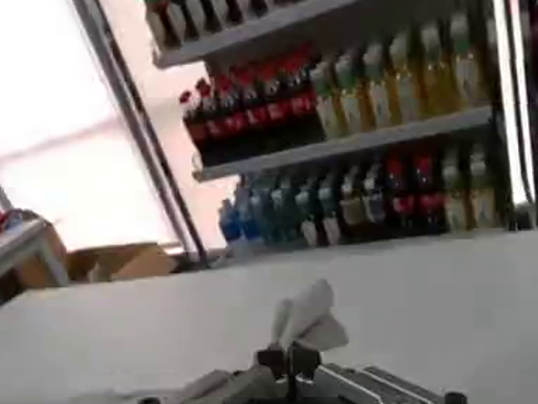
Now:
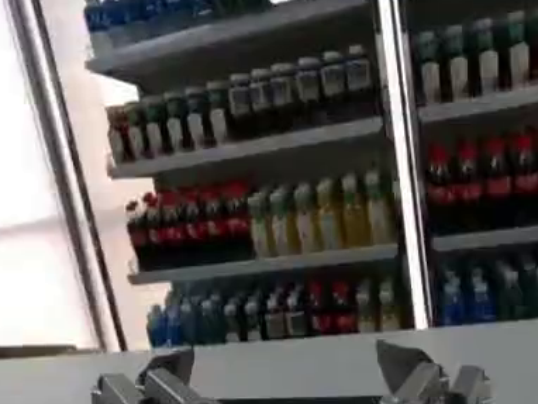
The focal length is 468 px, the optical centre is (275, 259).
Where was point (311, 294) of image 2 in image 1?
[391, 174]
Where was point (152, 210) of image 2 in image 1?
[207, 99]
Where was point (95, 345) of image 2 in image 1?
[175, 240]
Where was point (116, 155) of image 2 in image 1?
[158, 40]
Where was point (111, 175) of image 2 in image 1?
[158, 64]
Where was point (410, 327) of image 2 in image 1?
[507, 201]
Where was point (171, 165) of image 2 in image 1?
[220, 43]
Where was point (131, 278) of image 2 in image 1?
[196, 175]
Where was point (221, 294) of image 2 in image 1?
[292, 182]
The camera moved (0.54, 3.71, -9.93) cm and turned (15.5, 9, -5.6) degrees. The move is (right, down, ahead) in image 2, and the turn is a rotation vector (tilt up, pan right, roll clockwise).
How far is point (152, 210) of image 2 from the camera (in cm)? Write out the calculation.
In image 1: (207, 99)
Lens distortion: small
Corrected for the turn = (207, 99) rotated by (-15.5, -9, 5.6) degrees = (145, 219)
Shift in y = 219 - 210 = 9 px, too small to triangulate
Estimated depth ≈ 153.6 cm
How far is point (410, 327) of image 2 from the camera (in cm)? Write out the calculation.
In image 1: (507, 201)
Lens distortion: small
Corrected for the turn = (507, 201) rotated by (-15.5, -9, 5.6) degrees = (421, 346)
Shift in y = 346 - 327 = 19 px
Pixels from centre = 346 - 259 = 87 px
Depth = (focal length · move down - pixels from centre · move ahead) / shift = (468 · 3.71 - 87 · (-9.93)) / 19 = (1736.28 - (-863.91)) / 19 = 2600.19 / 19 = 136.9 cm
